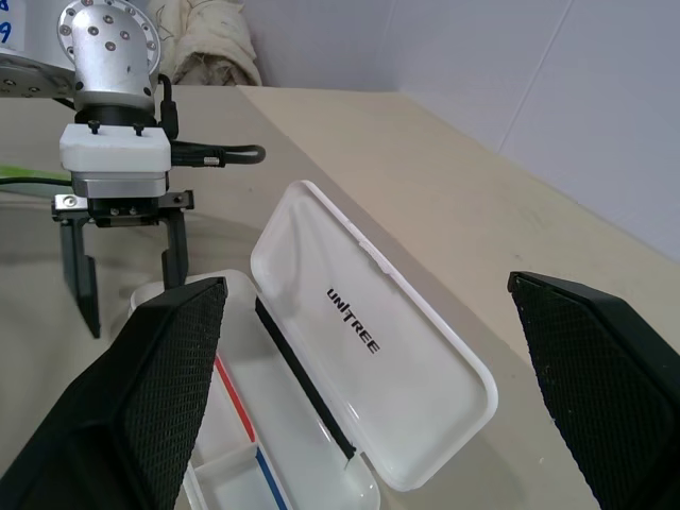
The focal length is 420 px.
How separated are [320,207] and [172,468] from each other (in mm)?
219

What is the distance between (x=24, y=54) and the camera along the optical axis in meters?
0.230

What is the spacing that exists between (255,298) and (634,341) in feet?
0.901

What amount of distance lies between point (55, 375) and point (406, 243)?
0.327 m

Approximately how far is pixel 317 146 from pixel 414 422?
43.4 centimetres

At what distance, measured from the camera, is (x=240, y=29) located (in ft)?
3.832

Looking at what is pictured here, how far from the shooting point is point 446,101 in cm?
80.1

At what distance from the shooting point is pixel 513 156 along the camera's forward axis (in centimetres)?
71.6

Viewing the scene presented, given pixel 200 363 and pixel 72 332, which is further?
pixel 72 332

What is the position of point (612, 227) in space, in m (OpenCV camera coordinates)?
(0.402, -0.038, 0.604)

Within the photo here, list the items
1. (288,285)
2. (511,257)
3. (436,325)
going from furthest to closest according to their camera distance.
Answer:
(511,257) > (288,285) > (436,325)

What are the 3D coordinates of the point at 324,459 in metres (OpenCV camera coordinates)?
(-0.007, 0.120, 0.243)

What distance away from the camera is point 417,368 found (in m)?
0.228

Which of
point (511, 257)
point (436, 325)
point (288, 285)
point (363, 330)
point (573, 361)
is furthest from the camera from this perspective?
point (511, 257)

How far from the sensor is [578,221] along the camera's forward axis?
0.595m

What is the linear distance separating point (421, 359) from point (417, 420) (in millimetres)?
35

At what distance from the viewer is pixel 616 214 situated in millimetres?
600

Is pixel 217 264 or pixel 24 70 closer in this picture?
pixel 24 70

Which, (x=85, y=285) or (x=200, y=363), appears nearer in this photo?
(x=200, y=363)

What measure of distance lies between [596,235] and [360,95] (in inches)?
19.14

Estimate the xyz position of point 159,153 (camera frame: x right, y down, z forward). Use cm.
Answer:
(-8.6, -4.9, 20.2)

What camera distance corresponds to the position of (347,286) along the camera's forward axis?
10.24 inches

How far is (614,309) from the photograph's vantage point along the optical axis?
0.237ft
